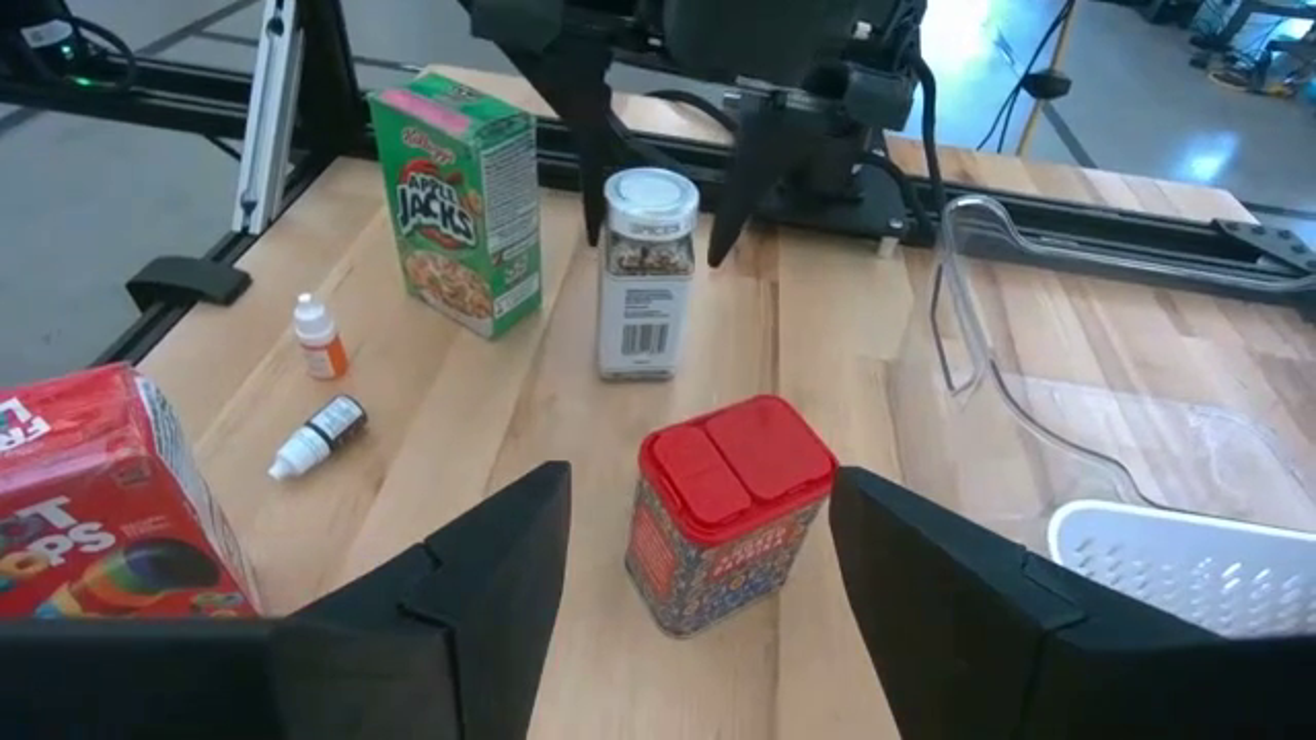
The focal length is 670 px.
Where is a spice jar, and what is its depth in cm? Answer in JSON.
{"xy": [642, 288], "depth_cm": 31.8}
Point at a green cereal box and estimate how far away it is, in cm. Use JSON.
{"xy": [461, 196], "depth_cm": 32.1}
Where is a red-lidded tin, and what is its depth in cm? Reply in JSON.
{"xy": [733, 512], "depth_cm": 22.0}
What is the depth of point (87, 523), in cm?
17.5
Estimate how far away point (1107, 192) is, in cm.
58.4
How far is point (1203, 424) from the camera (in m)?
0.392
